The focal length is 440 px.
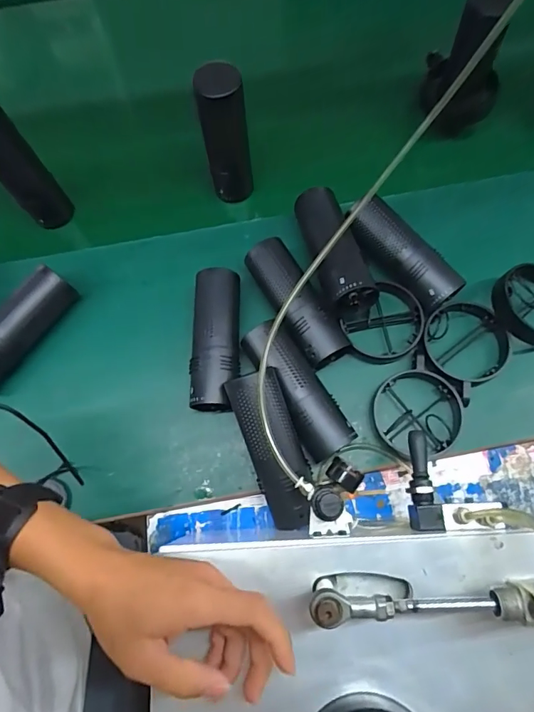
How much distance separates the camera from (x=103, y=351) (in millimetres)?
560

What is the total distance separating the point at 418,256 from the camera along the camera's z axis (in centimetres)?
51.9

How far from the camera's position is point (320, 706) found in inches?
12.24

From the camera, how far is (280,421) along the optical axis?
456 mm

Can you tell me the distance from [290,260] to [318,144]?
11.31 inches

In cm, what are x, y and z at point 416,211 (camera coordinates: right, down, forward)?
(20.5, -19.8, 60.3)

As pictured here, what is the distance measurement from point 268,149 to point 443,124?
0.261 metres

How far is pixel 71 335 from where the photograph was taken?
22.28 inches

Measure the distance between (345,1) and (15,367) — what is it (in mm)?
884

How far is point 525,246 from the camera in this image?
0.597 m

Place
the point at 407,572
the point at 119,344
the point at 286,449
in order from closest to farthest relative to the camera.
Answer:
the point at 407,572 < the point at 286,449 < the point at 119,344

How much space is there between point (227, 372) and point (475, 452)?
0.304 metres

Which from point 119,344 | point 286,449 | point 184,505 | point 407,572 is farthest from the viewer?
point 119,344

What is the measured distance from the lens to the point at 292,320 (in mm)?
500

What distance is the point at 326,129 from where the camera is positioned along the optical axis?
2.290ft

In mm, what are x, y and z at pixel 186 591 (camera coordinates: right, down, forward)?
(-50, 147, 274)

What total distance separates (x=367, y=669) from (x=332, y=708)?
3.5cm

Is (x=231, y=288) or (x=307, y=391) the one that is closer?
(x=307, y=391)

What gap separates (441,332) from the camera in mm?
530

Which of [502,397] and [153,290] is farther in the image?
[153,290]

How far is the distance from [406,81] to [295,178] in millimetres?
215

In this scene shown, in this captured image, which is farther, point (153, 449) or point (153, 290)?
point (153, 290)

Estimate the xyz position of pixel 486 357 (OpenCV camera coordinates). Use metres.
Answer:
(0.268, 0.001, 0.536)
